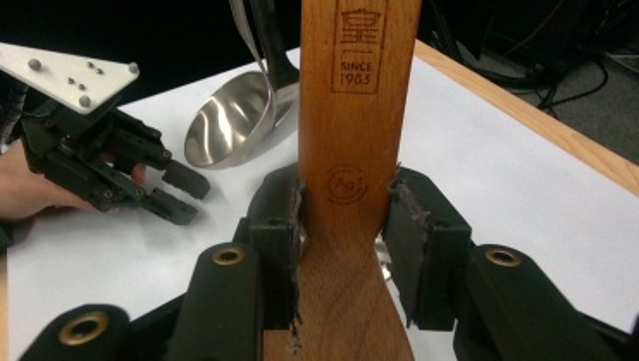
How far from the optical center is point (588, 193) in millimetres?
345

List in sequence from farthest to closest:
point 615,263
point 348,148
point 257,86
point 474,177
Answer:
point 474,177 > point 615,263 > point 257,86 > point 348,148

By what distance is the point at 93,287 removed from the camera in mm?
292

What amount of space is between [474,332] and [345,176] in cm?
4.4

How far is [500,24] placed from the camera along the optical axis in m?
1.550

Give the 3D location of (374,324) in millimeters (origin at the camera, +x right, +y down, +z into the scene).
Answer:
(15, 38, 100)

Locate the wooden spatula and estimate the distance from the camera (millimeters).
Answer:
[362, 105], 87 millimeters

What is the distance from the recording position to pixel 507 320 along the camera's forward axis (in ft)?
0.189

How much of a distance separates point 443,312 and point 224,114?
195 mm

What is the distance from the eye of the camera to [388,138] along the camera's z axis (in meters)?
0.091

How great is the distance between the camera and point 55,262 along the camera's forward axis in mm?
309

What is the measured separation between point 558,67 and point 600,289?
1466mm

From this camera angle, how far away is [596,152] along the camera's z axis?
0.407 m

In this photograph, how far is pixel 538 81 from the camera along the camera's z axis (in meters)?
1.523

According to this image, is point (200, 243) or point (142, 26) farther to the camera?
point (142, 26)

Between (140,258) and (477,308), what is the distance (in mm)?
306

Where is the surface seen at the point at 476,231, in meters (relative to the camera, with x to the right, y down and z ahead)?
(0.133, 0.043, 0.321)
